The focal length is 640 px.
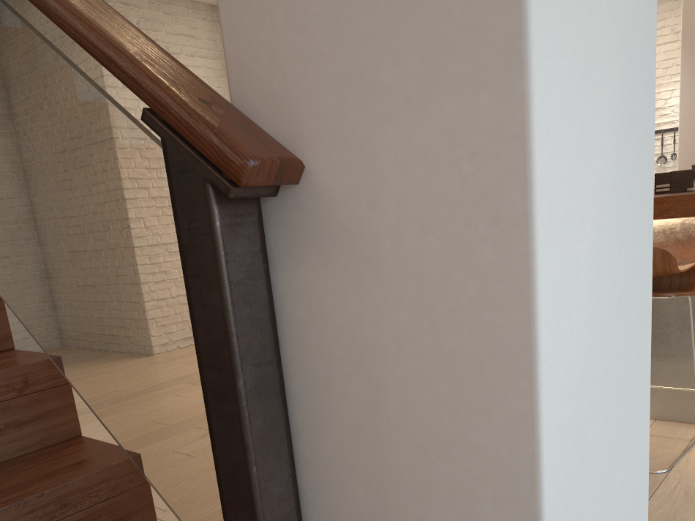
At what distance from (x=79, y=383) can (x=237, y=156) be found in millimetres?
708

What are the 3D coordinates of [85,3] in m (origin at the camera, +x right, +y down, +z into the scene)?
(-0.39, -0.38, 1.05)

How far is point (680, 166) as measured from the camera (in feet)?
14.5

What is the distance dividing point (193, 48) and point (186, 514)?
5.24m

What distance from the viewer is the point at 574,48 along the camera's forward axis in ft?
2.51

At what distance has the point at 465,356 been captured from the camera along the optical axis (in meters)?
0.76

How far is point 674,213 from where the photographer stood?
2.16m

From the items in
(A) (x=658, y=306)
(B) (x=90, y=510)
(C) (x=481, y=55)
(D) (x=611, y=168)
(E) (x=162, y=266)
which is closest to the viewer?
(C) (x=481, y=55)

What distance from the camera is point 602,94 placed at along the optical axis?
0.84 meters

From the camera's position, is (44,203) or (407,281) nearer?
(407,281)

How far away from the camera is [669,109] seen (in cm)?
694

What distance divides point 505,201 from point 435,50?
18 centimetres

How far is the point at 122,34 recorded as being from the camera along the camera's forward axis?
1.00m

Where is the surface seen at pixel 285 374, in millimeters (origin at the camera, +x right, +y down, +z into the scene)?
(-94, 172, 959)

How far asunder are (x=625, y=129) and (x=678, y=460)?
1.74 meters

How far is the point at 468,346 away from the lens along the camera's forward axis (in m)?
0.75

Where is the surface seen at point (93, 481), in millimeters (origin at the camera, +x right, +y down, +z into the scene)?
(-488, 418, 1166)

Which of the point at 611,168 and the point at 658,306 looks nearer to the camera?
the point at 611,168

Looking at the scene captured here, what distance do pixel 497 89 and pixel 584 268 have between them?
249 mm

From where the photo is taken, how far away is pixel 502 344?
73cm

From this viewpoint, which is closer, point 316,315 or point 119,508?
point 316,315

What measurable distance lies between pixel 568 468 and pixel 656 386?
6.36 ft

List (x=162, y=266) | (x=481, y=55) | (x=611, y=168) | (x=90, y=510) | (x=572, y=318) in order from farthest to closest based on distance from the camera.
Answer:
(x=90, y=510)
(x=162, y=266)
(x=611, y=168)
(x=572, y=318)
(x=481, y=55)
